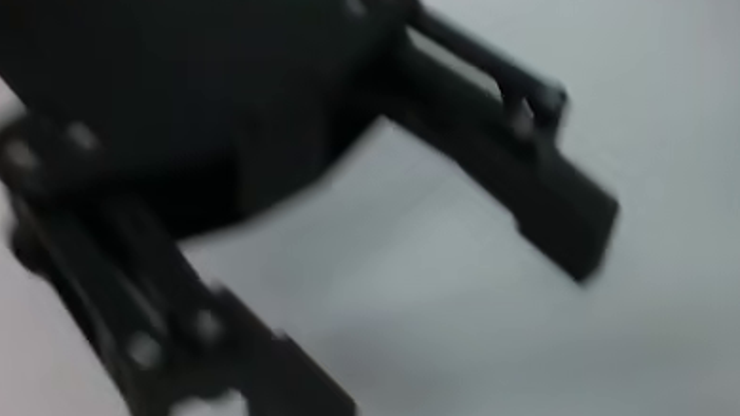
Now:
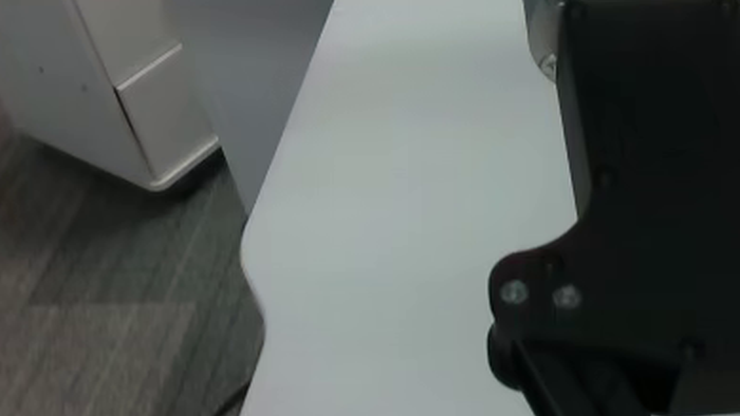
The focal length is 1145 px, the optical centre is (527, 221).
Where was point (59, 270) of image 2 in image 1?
out of view
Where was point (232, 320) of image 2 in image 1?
out of view
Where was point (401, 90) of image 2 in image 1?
out of view
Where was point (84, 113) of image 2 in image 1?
out of view
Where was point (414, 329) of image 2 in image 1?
out of view
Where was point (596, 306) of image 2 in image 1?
moved
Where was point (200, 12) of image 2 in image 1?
out of view
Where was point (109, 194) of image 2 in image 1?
out of view
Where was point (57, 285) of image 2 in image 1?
out of view
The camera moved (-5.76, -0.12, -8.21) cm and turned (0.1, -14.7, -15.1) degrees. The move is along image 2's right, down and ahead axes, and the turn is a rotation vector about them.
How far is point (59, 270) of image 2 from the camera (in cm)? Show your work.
Match in image 1: out of view, so can't triangulate
Depth ≈ 183.8 cm
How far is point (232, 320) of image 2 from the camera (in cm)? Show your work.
Match in image 1: out of view, so can't triangulate
Depth ≈ 171.5 cm
